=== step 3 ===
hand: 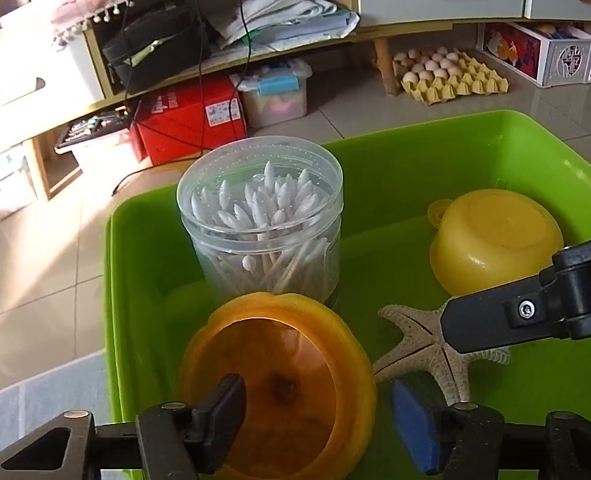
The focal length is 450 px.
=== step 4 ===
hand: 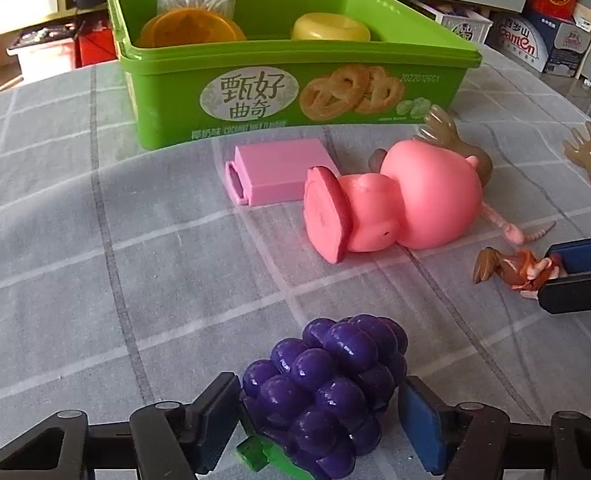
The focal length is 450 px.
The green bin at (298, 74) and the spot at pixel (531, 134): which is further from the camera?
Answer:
the spot at pixel (531, 134)
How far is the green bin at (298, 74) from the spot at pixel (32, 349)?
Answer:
8.0 inches
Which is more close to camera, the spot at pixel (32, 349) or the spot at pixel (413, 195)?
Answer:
the spot at pixel (32, 349)
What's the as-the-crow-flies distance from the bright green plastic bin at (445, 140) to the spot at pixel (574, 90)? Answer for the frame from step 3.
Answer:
46.8 inches
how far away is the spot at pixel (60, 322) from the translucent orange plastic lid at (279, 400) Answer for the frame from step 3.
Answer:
26.3 inches
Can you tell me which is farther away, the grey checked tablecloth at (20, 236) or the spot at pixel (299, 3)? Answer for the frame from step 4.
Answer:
the spot at pixel (299, 3)
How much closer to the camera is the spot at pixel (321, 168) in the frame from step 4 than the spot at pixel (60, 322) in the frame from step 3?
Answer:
19.6 inches
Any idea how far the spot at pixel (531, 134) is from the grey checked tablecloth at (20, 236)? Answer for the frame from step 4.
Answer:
15.3 inches
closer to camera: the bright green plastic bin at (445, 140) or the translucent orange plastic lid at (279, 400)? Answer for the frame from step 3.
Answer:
the translucent orange plastic lid
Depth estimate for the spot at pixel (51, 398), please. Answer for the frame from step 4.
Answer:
5.9 inches
